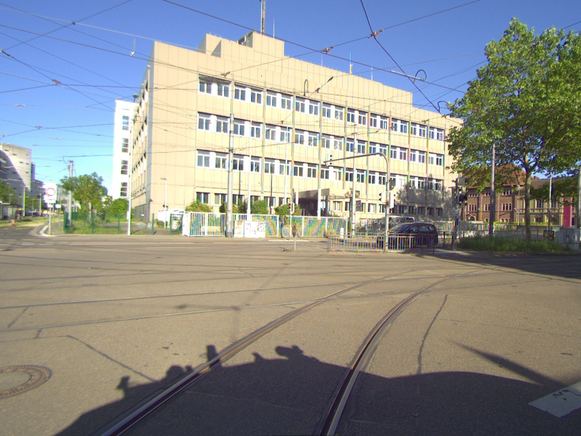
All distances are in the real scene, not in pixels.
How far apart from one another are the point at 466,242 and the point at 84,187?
30905 millimetres

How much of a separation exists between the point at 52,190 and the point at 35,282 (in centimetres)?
2238

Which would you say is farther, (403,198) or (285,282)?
(403,198)

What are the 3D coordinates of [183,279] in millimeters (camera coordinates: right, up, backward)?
(-2485, -1374, -8391)

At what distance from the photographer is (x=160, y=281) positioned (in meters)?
8.27

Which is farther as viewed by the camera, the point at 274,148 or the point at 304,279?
the point at 274,148

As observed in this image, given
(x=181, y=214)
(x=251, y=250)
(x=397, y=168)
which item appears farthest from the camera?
(x=397, y=168)

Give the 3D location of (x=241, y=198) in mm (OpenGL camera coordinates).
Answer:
(-6262, 2401, -45925)

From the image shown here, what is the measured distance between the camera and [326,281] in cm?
871

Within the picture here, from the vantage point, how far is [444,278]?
9.95 m

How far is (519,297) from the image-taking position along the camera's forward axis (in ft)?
24.3

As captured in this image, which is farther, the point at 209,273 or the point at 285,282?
the point at 209,273

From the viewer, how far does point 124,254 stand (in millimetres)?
13106

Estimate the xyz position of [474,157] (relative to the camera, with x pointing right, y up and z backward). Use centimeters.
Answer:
(1304, 413, -2498)

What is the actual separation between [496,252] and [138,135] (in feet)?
184

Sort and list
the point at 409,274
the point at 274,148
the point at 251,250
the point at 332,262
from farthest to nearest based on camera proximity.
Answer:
1. the point at 274,148
2. the point at 251,250
3. the point at 332,262
4. the point at 409,274

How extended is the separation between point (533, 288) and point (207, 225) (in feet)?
95.7

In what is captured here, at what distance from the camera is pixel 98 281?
7924 mm

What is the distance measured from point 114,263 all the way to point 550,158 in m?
30.9

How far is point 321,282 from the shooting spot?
8708mm

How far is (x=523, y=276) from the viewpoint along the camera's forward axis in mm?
10733

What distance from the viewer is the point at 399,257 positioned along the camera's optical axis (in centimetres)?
1553

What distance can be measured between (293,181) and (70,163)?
27.9m
